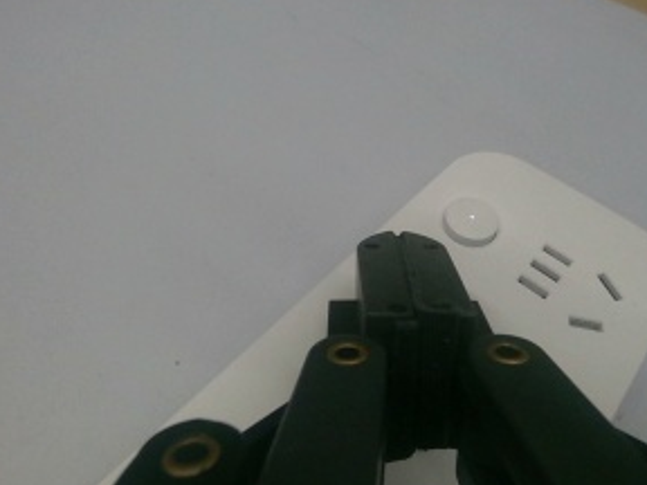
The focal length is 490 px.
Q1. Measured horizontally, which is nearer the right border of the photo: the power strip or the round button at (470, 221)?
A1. the power strip

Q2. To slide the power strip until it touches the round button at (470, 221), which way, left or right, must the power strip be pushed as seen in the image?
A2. left

